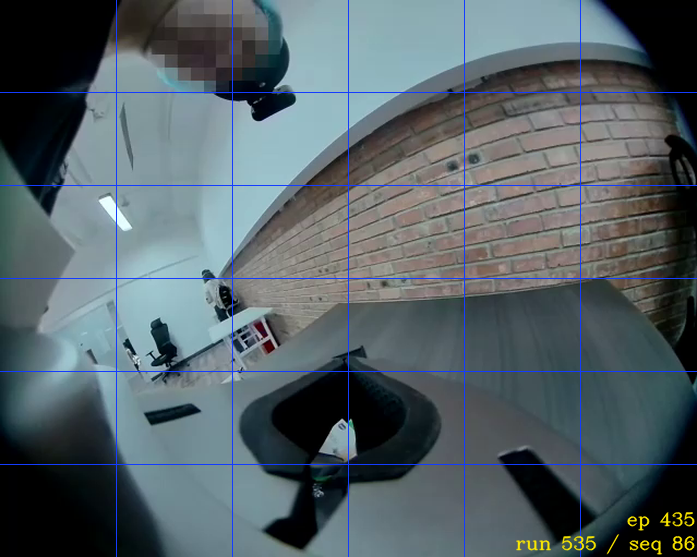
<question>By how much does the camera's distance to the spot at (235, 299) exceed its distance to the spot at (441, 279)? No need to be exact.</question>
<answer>Approx. 1.80 m</answer>
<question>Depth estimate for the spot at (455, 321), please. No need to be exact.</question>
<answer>Approx. 0.43 m</answer>
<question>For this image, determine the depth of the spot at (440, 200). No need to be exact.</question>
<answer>Approx. 0.47 m</answer>
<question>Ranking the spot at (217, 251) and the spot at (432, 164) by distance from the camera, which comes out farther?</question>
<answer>The spot at (217, 251)</answer>
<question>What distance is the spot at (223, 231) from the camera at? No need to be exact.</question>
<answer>Approx. 1.53 m</answer>
